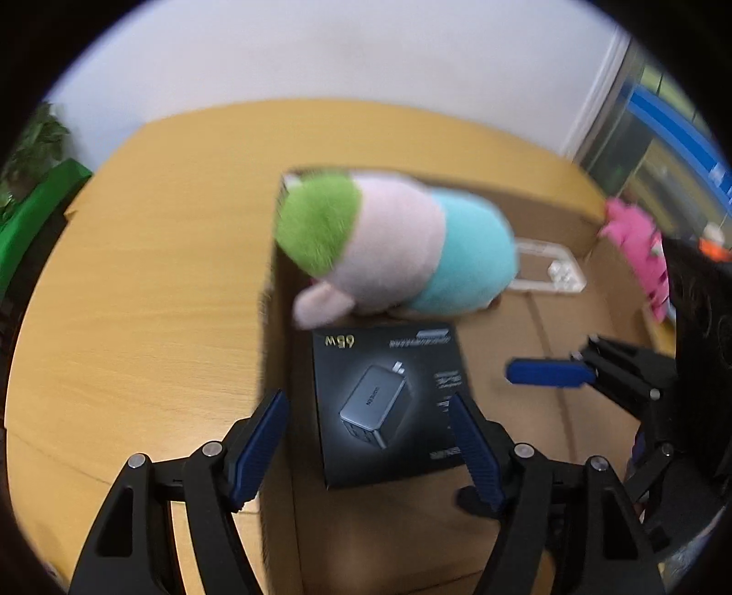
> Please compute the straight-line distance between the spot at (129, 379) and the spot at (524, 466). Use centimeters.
28 cm
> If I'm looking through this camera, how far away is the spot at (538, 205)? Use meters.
0.27 m
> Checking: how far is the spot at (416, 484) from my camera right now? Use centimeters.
18 cm
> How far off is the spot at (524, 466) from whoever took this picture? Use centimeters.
6 cm
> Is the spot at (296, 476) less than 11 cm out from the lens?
nope
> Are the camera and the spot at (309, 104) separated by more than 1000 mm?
nope
